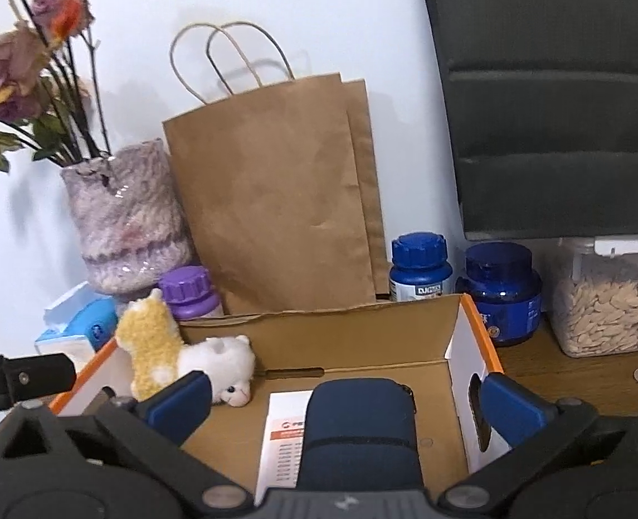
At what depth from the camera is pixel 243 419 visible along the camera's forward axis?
1.079 feet

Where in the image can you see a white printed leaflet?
(283, 438)

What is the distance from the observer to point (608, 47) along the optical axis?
218mm

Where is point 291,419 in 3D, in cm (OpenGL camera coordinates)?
(-2.1, -11.6, -28.4)

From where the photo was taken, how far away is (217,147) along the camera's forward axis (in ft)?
1.251

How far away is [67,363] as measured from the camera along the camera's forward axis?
0.547ft

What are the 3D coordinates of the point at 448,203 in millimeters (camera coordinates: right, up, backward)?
(132, 58, -407)

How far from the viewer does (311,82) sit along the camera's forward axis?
1.095 feet

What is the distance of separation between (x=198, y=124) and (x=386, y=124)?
0.186 m

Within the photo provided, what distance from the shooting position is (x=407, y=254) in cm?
37.7

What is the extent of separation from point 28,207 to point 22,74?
398 mm

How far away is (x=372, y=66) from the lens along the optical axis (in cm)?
37.7

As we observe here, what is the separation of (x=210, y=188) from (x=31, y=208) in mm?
426

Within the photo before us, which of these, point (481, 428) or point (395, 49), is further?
point (395, 49)

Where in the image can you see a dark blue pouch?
(361, 427)

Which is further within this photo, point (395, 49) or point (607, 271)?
point (395, 49)

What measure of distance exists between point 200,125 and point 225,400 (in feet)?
0.850

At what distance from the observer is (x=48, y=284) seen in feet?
2.086
